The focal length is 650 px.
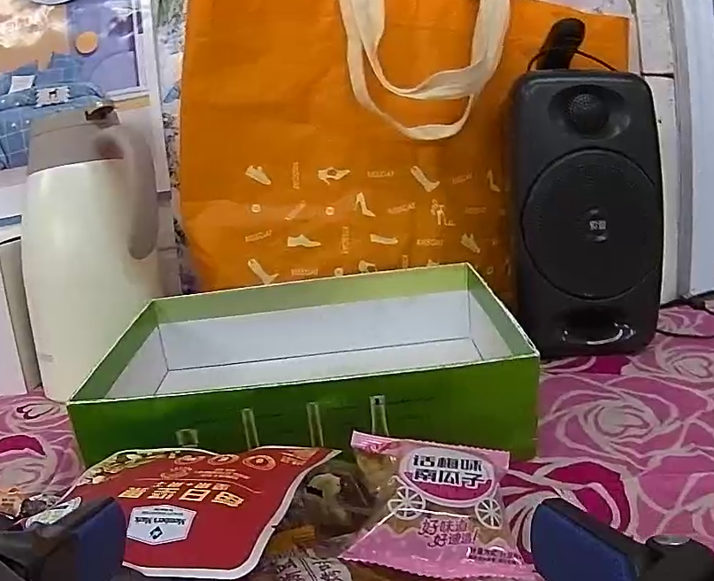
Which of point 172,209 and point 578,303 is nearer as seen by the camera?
point 578,303

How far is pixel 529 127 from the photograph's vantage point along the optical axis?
18.95 inches

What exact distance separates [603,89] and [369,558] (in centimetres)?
39.2

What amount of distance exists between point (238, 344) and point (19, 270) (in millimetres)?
228

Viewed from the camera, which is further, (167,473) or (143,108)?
(143,108)

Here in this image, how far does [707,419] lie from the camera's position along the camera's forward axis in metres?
0.395

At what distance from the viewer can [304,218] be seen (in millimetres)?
569

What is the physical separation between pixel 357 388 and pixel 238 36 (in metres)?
0.314

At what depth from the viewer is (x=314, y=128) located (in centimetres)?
55.9

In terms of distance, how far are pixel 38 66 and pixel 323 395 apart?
0.483 metres

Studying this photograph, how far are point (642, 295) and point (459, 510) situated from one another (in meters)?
0.311

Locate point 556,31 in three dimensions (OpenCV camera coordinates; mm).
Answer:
(165, -216, 501)

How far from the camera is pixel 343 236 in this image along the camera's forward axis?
1.883 feet

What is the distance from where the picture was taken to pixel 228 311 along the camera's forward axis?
1.830ft

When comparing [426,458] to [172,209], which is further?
[172,209]

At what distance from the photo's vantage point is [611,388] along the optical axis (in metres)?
0.454

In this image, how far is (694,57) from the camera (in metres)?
0.575

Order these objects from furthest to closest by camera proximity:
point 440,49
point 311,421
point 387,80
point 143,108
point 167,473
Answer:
1. point 143,108
2. point 440,49
3. point 387,80
4. point 311,421
5. point 167,473

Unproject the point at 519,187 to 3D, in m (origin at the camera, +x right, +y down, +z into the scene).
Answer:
(0.125, -0.080, 0.493)

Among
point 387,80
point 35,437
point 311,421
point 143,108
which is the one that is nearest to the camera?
point 311,421

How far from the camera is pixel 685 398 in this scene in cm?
42.4

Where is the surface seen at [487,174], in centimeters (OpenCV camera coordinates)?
(12.0, -10.8, 59.4)

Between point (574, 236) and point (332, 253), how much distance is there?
0.679ft
